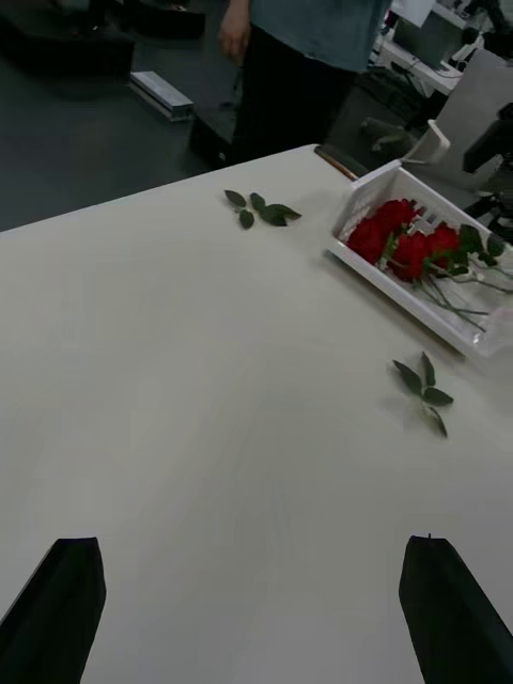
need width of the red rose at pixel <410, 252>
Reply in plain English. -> Somewhere near 4.9 cm.
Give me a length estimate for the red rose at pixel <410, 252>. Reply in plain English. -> I'd put the red rose at pixel <410, 252> at 8.9 cm.
